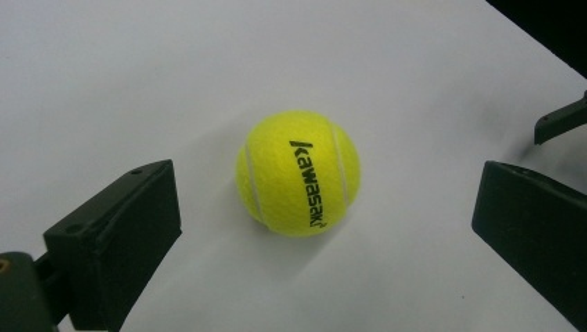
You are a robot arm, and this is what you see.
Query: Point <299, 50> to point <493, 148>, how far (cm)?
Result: 19.3 centimetres
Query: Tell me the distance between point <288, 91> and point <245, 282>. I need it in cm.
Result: 14.0 centimetres
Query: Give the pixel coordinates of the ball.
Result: <298, 172>
